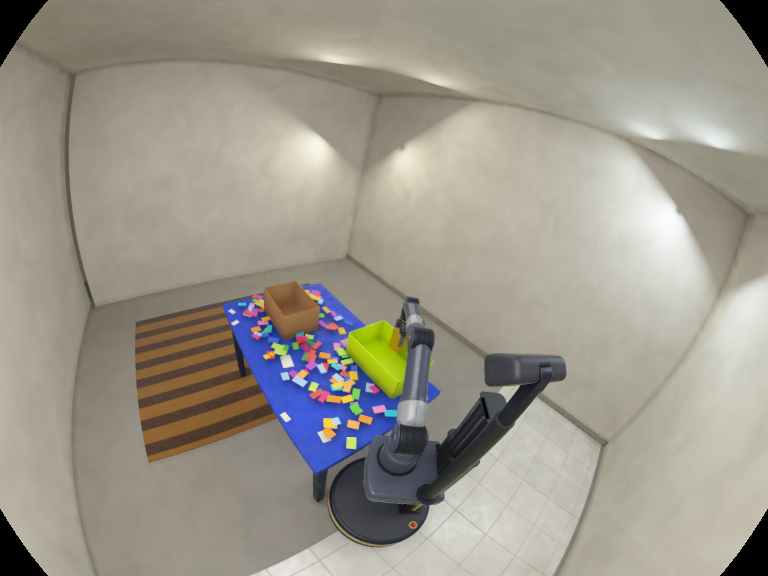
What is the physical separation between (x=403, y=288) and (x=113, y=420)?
11.803ft

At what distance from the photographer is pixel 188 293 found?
104.56 inches

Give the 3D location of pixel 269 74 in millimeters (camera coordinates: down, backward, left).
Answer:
(-2425, -2149, 1301)

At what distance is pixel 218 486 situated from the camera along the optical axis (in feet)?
3.68

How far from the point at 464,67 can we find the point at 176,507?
143.50 inches

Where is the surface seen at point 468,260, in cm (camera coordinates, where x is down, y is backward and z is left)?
(-30.2, -282.1, -92.8)

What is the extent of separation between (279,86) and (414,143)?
1814 mm

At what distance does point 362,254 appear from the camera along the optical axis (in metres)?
4.14

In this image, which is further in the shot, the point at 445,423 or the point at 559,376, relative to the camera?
the point at 445,423

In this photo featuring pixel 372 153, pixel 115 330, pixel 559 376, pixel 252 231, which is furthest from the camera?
pixel 372 153

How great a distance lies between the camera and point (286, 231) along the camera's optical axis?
346.6 centimetres

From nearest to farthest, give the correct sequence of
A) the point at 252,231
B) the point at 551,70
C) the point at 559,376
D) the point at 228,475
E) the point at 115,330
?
the point at 559,376 → the point at 551,70 → the point at 228,475 → the point at 115,330 → the point at 252,231

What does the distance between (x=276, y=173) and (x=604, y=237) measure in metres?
3.60

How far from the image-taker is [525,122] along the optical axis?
1975 millimetres

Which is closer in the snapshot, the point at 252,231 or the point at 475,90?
the point at 475,90

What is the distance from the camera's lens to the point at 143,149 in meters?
1.67

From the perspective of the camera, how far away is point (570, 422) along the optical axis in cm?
211.4

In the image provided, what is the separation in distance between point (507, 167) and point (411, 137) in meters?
1.35

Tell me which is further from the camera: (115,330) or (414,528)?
(115,330)

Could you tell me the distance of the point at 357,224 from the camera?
4.10m

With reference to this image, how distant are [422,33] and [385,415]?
86.99 inches

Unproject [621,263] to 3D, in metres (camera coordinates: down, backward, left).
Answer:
(-0.209, -1.638, -2.030)

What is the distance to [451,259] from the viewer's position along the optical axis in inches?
117.44
